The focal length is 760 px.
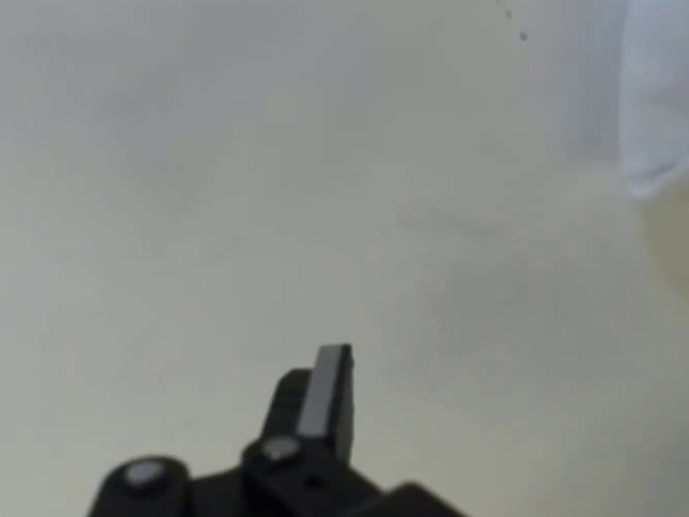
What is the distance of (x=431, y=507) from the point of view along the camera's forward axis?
0.093 metres

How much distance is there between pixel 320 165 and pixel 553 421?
0.112m

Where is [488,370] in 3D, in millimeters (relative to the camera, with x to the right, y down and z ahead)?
(45, 35, 230)

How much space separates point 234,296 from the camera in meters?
0.223

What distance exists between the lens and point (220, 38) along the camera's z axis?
7.56 inches

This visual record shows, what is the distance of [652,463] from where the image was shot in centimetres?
24.5

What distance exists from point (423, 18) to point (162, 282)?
103mm

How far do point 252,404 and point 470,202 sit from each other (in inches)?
3.69

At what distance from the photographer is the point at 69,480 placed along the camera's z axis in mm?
253

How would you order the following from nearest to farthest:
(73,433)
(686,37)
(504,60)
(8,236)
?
(686,37) → (504,60) → (8,236) → (73,433)

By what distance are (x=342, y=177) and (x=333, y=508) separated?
4.68 inches

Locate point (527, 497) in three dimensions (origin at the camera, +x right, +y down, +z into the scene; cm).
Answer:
(6.3, 8.2, 25.2)

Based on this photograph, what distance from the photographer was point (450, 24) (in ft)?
0.616

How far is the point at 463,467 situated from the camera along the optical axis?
0.811 feet

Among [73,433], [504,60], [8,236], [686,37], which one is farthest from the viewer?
[73,433]

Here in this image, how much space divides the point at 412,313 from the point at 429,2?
87mm

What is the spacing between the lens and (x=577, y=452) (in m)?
0.243

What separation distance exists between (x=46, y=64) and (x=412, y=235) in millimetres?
102

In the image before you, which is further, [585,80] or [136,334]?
[136,334]

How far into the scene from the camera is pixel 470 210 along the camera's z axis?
0.684 ft

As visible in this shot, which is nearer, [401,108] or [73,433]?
[401,108]

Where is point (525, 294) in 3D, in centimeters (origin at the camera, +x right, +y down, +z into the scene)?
(5.4, 1.0, 21.9)
